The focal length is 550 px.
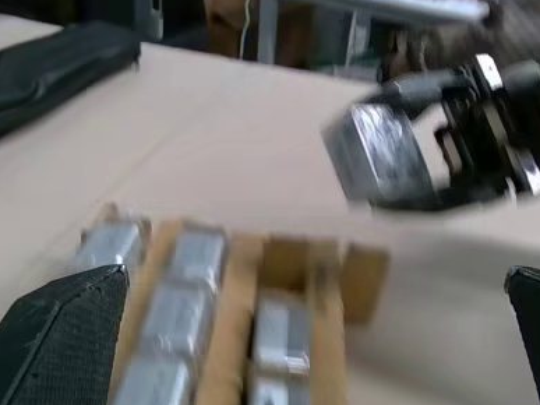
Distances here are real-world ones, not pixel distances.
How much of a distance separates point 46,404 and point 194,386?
0.475 feet

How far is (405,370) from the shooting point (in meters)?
0.274

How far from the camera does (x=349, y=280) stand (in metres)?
0.298

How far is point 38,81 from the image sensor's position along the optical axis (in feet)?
1.647

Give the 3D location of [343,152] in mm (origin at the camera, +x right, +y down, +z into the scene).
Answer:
(36, -24, 269)

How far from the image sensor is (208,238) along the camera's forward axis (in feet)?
0.917

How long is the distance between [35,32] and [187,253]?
1.874 ft

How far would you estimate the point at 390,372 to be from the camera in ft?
0.893

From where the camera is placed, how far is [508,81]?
258mm

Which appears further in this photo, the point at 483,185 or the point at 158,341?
the point at 483,185

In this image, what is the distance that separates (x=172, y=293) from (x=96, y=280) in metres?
0.153

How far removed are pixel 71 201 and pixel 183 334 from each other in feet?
0.677

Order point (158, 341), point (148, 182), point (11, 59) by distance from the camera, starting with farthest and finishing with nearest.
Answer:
1. point (11, 59)
2. point (148, 182)
3. point (158, 341)

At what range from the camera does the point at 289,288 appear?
29.6cm

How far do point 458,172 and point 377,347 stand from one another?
10.0cm

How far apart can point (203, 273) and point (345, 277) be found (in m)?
0.084

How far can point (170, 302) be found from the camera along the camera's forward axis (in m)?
0.233

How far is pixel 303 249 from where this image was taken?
294 millimetres

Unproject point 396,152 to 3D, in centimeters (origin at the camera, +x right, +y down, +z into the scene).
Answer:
(6.0, -2.3, 26.1)

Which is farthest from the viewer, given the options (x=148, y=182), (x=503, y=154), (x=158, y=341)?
(x=148, y=182)

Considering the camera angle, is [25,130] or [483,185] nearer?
[483,185]

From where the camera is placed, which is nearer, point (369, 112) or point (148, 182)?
point (369, 112)

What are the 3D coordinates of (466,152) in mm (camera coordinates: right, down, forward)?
(97, -24, 272)
